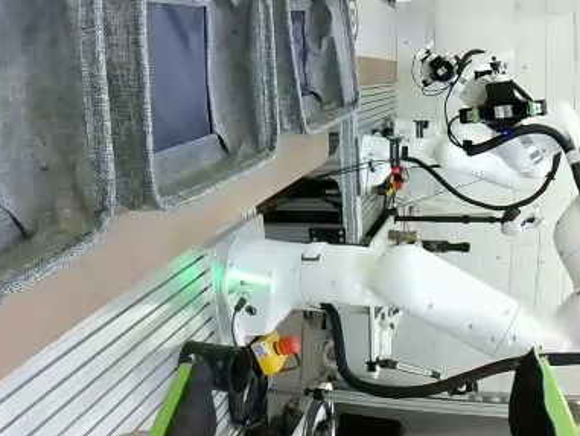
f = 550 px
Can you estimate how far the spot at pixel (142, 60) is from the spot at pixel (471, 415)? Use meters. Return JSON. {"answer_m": 3.46}
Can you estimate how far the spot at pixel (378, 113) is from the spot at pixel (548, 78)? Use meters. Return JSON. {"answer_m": 1.54}
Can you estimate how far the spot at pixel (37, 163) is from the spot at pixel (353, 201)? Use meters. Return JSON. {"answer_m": 1.77}
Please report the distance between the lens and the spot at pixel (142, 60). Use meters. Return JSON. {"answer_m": 0.40}
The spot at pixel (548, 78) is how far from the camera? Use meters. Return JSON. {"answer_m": 3.21}
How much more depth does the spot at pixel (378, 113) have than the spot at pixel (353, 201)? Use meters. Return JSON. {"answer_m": 0.35}
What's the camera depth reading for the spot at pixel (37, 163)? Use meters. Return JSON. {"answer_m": 0.38}
